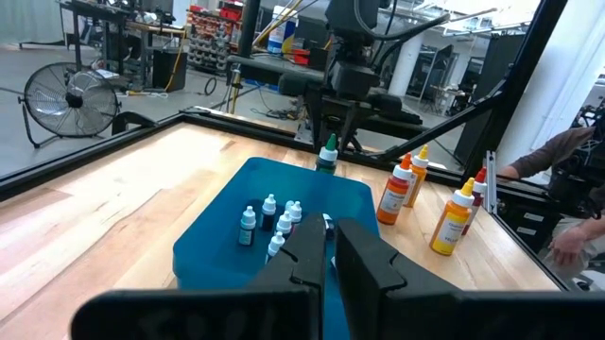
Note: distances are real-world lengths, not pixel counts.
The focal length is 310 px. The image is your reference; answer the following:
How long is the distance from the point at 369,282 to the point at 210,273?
21.6cm

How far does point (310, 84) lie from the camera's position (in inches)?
16.46

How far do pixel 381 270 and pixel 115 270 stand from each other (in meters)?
0.314

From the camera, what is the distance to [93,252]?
0.309 meters

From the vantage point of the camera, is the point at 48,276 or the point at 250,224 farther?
the point at 250,224

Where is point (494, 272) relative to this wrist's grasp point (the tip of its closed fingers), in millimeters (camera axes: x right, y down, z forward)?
(258, 121, 319)

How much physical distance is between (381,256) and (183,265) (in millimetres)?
225

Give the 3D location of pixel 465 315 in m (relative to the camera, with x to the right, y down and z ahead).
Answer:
(0.020, 0.017, 0.037)

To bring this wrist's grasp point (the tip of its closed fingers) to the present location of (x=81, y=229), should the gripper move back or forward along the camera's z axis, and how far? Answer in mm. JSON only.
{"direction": "forward", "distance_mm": 223}

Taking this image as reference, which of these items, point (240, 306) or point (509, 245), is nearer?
point (240, 306)

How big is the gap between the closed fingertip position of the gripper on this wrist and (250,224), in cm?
27.5

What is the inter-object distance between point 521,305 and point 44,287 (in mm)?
354

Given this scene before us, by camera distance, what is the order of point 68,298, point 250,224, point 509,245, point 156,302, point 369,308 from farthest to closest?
point 509,245
point 250,224
point 68,298
point 369,308
point 156,302

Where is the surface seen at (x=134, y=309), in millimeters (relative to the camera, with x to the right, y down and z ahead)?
(-19, 15, 34)

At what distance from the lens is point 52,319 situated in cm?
24.5

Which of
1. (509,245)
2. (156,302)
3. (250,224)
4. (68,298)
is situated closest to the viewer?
(156,302)

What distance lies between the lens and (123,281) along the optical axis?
0.944ft

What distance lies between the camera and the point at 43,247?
0.301 metres

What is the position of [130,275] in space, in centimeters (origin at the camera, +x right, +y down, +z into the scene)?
(-16.9, 9.9, 29.5)

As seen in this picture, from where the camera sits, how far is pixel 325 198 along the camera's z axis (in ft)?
1.618

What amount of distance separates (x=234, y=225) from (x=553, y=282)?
1.533 ft

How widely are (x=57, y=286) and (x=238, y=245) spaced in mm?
171

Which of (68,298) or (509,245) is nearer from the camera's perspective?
(68,298)

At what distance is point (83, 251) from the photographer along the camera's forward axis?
0.308m

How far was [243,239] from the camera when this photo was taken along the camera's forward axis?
1.218 feet

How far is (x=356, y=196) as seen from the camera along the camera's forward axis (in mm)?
477

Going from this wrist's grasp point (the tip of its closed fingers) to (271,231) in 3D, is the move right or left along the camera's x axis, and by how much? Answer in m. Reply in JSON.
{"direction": "left", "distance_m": 0.054}
